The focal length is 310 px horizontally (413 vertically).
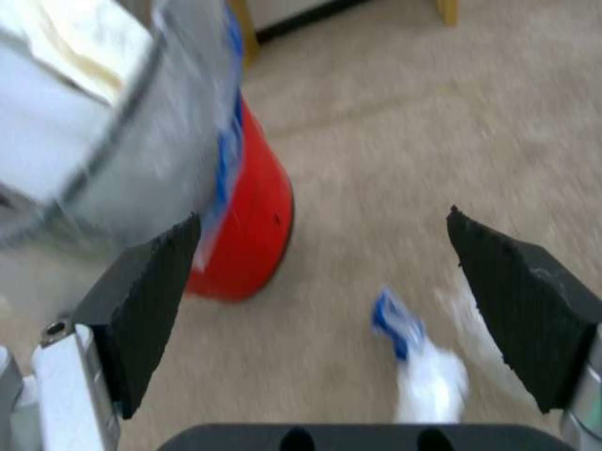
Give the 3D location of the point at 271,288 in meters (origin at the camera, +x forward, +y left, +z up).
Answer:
(0.464, 0.046, -0.069)

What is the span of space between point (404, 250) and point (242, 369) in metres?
0.25

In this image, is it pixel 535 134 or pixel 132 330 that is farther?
pixel 535 134

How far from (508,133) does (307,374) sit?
428mm

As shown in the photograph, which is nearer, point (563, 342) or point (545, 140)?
point (563, 342)

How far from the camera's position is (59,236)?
195mm

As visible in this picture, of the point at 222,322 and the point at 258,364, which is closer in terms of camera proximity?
the point at 258,364

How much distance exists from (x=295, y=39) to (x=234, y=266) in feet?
3.55

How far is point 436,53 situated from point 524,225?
488 mm

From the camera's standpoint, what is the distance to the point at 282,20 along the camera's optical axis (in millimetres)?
1321

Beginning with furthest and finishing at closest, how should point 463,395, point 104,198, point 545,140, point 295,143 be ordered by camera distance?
1. point 295,143
2. point 545,140
3. point 463,395
4. point 104,198

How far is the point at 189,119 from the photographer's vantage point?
0.20 m

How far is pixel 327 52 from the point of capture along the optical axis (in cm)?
101.4

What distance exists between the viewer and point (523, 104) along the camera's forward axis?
52.1 centimetres

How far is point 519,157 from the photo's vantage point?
45.0 cm

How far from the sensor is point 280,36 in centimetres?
133.5

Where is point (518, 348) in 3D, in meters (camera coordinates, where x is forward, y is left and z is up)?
(0.088, -0.062, -0.026)

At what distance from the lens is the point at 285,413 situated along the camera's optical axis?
34.2cm

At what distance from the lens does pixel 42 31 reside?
26.6 centimetres

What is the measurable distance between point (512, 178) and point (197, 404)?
0.49 m

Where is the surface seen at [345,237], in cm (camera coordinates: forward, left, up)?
(47.4, -6.8, -1.0)

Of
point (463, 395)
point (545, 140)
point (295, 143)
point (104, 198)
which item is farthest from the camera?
point (295, 143)

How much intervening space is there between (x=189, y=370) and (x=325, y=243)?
0.24 m
